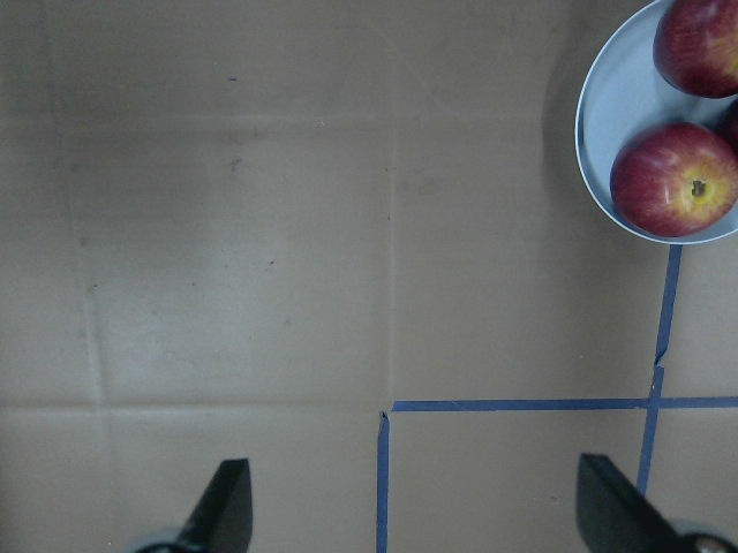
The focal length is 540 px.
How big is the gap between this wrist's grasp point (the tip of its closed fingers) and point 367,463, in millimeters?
326

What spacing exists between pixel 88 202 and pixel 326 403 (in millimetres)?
248

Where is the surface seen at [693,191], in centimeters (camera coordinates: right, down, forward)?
(20.9, -5.6, 34.6)

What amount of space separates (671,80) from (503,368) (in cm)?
24.6

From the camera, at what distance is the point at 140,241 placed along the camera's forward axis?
0.417 meters

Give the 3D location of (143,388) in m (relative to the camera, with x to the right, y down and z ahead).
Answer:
(-0.190, 0.092, 0.447)

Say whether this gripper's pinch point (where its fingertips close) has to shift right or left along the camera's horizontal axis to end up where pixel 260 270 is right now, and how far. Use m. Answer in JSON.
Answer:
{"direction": "left", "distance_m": 0.100}

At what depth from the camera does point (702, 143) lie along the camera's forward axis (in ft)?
1.138

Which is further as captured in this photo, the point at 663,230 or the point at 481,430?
the point at 481,430

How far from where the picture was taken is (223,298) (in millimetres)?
430

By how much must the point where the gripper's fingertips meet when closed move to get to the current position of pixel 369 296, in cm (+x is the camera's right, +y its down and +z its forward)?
(-1.3, -4.3, 27.1)

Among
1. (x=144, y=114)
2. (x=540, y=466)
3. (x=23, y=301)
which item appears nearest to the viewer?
(x=144, y=114)

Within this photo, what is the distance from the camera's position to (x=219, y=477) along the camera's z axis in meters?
0.134

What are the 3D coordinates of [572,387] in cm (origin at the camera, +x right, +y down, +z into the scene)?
(17.2, 9.3, 45.6)

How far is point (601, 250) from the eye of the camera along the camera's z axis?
16.80 inches

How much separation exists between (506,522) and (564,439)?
96 millimetres

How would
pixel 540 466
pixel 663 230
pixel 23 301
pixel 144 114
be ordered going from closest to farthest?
pixel 663 230 < pixel 144 114 < pixel 23 301 < pixel 540 466

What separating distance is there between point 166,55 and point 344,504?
0.395 metres

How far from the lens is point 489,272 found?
429 millimetres

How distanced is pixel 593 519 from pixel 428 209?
0.304 meters

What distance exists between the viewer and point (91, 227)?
0.413 metres

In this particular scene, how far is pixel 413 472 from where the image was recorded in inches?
18.60

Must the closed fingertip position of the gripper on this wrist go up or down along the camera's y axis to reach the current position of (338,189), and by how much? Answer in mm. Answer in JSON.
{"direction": "up", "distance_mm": 126}

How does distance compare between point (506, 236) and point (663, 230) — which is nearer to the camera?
point (663, 230)

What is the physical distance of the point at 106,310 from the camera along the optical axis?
1.409 ft

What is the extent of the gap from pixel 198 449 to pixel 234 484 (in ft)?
1.193
